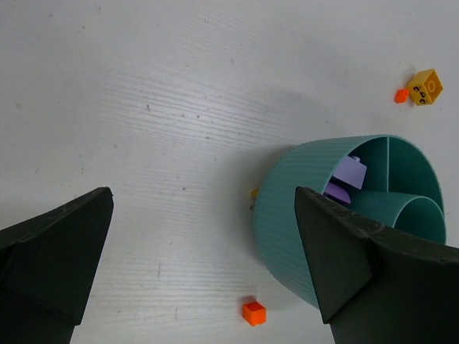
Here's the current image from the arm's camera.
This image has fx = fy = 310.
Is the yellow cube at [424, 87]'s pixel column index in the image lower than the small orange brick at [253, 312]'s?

no

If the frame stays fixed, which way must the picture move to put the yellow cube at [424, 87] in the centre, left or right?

left

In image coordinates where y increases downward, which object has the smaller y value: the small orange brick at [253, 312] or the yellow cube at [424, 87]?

the yellow cube

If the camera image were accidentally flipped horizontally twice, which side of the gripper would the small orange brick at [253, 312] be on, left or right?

right

